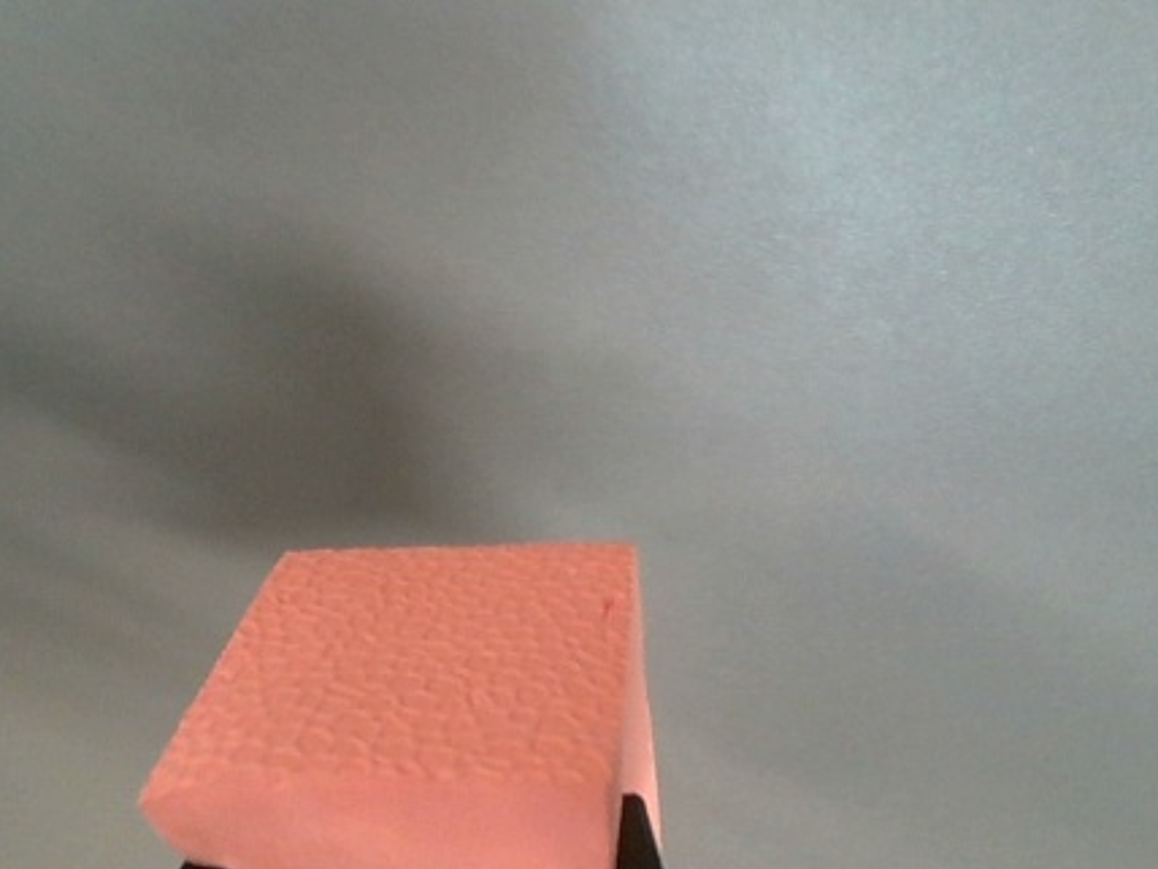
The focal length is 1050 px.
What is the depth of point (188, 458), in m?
0.297
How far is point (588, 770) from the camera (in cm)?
12.1
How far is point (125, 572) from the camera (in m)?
0.312
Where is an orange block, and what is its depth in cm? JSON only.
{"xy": [415, 740], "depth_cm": 12.7}
